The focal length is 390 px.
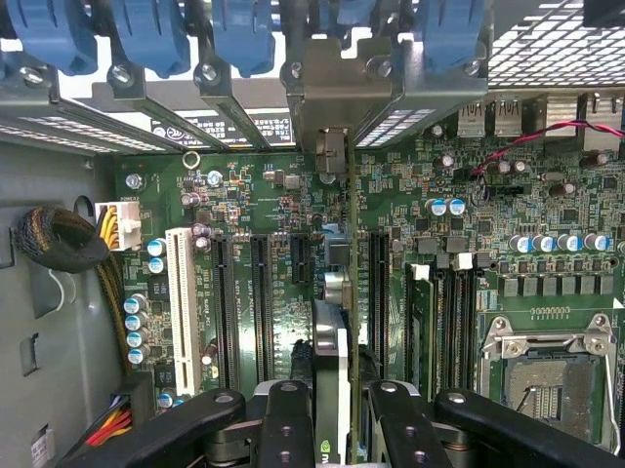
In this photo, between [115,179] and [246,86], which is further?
[115,179]

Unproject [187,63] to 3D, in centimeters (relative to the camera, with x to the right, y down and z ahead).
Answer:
(-2.7, -3.8, 8.3)

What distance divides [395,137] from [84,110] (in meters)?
0.111

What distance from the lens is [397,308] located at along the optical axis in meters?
0.207

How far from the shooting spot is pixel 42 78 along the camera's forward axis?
3.47 inches

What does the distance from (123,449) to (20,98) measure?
82 mm

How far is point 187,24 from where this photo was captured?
0.082 meters

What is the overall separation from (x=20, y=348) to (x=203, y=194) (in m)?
0.101

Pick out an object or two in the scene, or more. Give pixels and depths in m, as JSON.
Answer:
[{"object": "empty CPU socket", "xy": [553, 379], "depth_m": 0.212}, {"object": "gpu", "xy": [331, 350], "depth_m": 0.126}, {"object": "green motherboard", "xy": [244, 194], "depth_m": 0.200}]

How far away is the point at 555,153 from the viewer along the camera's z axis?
0.199 metres

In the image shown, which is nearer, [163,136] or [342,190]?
[163,136]

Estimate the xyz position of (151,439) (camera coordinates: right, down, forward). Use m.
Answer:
(-0.034, 0.042, 0.080)

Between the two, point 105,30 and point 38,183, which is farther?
point 38,183

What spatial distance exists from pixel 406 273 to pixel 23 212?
0.173 metres

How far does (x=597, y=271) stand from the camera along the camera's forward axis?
20.7 cm

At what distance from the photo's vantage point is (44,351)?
15.4 centimetres

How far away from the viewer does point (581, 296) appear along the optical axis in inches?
8.21

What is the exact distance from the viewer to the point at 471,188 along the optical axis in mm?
201
